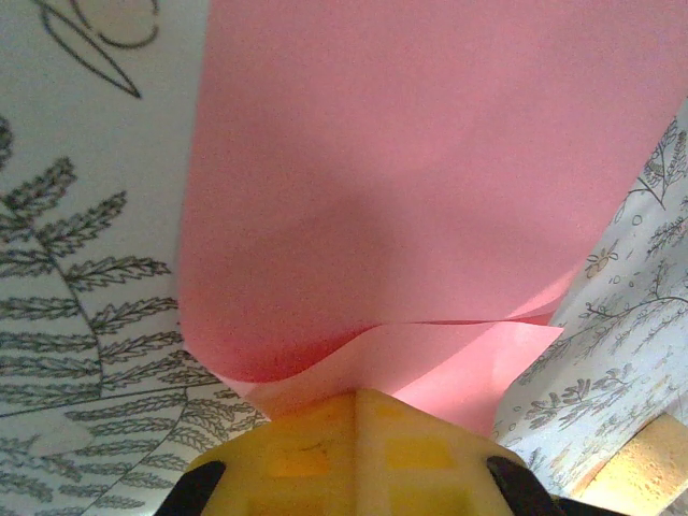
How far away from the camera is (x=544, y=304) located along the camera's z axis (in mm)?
115

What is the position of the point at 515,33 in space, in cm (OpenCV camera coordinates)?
(2.6, -3.5, 6.5)

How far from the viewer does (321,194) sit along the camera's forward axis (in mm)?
63

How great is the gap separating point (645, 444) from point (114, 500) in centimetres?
34.9

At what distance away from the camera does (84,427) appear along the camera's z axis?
6.1 centimetres

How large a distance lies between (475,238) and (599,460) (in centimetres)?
27.9

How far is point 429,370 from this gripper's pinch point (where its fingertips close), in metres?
0.021

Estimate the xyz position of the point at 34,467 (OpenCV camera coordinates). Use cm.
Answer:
(-4.5, 3.0, 6.0)

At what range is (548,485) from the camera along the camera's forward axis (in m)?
0.241

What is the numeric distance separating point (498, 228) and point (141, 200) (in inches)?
2.66

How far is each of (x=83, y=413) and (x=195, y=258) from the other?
2.8 cm

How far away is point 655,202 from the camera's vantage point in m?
0.120

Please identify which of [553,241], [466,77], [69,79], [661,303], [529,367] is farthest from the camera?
[661,303]

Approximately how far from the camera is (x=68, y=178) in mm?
44

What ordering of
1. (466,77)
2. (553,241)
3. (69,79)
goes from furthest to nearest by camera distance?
(553,241) > (466,77) > (69,79)

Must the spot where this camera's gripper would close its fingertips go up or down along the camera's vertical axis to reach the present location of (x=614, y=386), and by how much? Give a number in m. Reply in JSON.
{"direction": "down", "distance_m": 0.028}

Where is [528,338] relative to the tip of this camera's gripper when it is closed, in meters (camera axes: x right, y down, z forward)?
(0.050, -0.011, 0.026)

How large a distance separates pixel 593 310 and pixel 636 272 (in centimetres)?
2.1

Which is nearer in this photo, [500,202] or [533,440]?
[500,202]

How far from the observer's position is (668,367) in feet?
0.793

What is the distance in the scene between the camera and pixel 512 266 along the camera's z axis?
0.097 metres

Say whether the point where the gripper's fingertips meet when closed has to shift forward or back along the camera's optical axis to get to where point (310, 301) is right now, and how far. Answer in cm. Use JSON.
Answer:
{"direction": "back", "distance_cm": 2.1}

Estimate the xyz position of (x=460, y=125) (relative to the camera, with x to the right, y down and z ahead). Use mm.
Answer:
(19, -22, 69)

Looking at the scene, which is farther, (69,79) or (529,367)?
(529,367)

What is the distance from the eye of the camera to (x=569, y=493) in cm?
28.7
